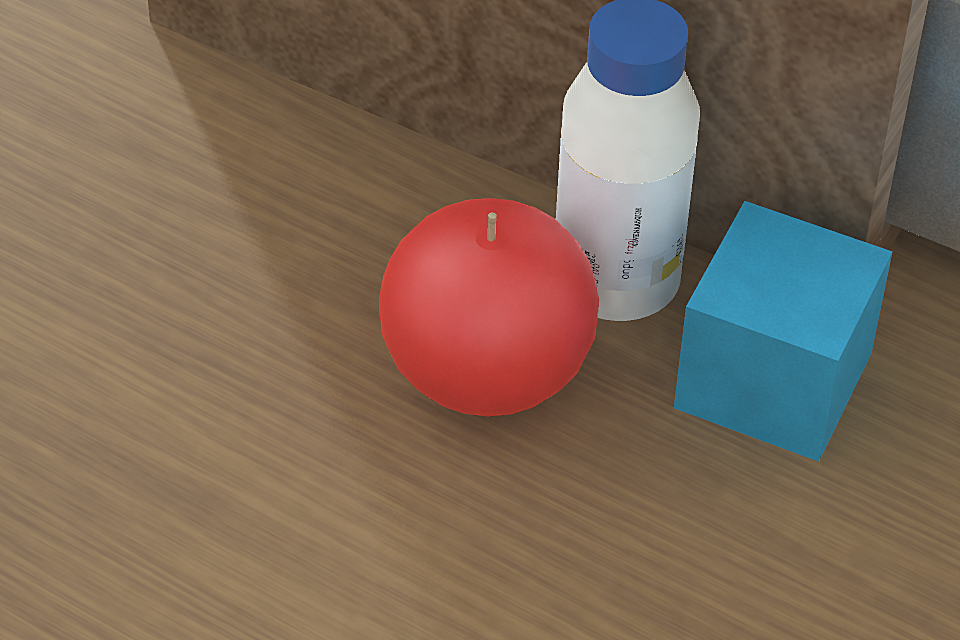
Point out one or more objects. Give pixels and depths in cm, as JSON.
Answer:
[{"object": "block", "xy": [780, 329], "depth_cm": 80.6}]

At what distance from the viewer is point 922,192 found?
0.863 metres

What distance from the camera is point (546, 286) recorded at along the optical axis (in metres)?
0.805

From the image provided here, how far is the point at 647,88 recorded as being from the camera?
0.801 meters

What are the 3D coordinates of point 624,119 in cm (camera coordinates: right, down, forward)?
(4.4, -6.1, 80.9)

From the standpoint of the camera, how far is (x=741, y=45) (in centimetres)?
82.0

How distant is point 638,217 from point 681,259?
40mm

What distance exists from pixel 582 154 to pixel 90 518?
0.620 feet

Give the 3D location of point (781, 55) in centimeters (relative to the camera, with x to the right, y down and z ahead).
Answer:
(9.3, -8.1, 81.4)

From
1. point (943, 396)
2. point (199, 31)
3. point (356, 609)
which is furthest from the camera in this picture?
point (199, 31)

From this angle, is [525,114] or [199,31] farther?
[199,31]

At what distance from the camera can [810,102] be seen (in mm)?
821

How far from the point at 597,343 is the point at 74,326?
17.1 cm

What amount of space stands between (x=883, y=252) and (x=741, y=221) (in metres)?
0.045

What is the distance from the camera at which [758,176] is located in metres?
0.856

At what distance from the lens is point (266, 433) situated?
83.9cm

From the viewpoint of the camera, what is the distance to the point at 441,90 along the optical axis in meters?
0.906

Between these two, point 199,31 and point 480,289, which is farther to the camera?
point 199,31
